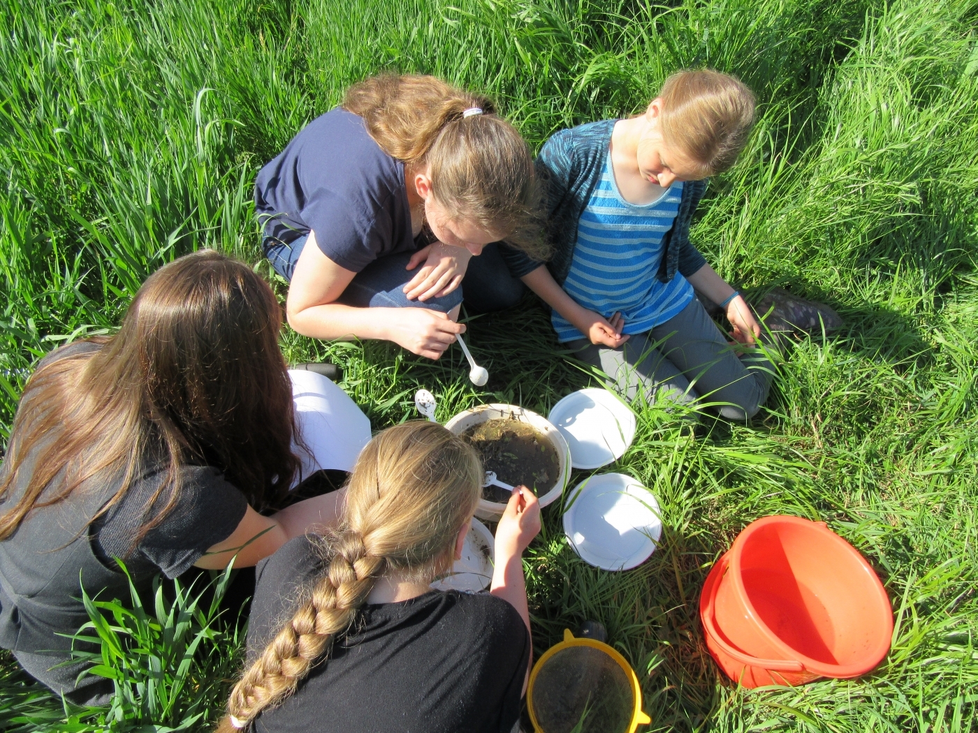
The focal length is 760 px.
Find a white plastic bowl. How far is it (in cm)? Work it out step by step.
Location: (535, 422)
Endpoints: (476, 408), (559, 495)
Size in pixels = √((559 − 476)² + (495 − 408)²) = 120 px
True size ≈ 21.9 cm
Depth = focal length × true size ÷ size in pixels = 760 × 21.9 ÷ 120 = 138.7 cm
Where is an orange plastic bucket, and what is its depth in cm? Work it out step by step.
Location: (793, 606)
Endpoints: (703, 593), (891, 622)
Size in pixels = √((891 − 703)² + (622 − 593)²) = 190 px
True size ≈ 31.0 cm
Depth = focal length × true size ÷ size in pixels = 760 × 31.0 ÷ 190 = 124.0 cm
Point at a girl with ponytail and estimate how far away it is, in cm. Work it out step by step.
Location: (400, 214)
Endpoints: (288, 290), (517, 132)
Size in pixels = √((517 − 288)² + (290 − 132)²) = 278 px
True size ≈ 47.0 cm
Depth = focal length × true size ÷ size in pixels = 760 × 47.0 ÷ 278 = 128.5 cm
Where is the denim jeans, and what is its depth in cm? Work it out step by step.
Location: (393, 278)
Endpoints: (272, 265), (522, 292)
Size in pixels = √((522 − 272)² + (292 − 265)²) = 251 px
True size ≈ 48.4 cm
Depth = focal length × true size ÷ size in pixels = 760 × 48.4 ÷ 251 = 146.5 cm
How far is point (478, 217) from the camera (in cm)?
118.2
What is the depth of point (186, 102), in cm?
164.5
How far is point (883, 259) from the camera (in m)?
1.734
